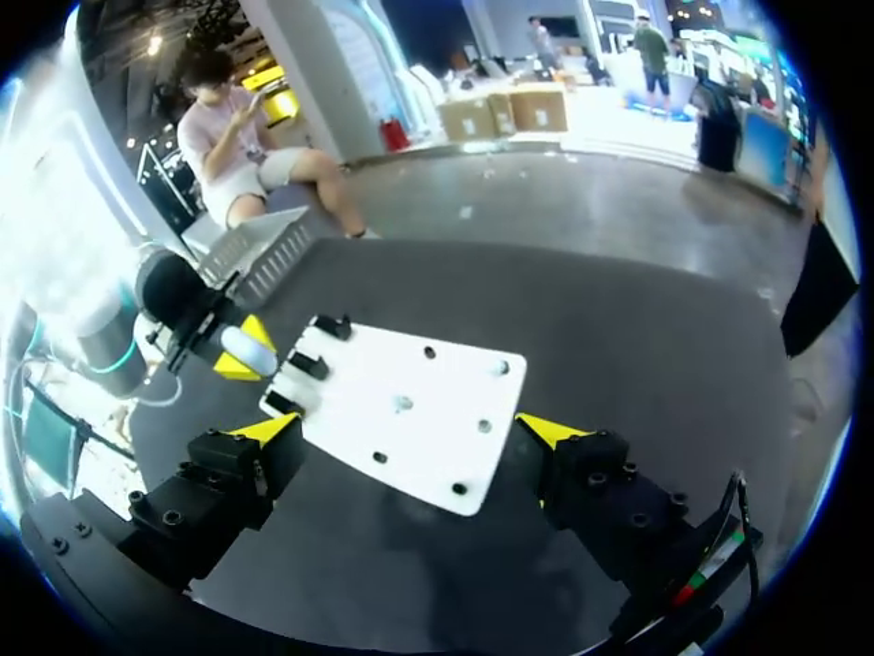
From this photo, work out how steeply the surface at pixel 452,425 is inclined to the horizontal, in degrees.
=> 1 deg
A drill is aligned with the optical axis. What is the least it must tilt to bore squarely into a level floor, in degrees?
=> 40 deg
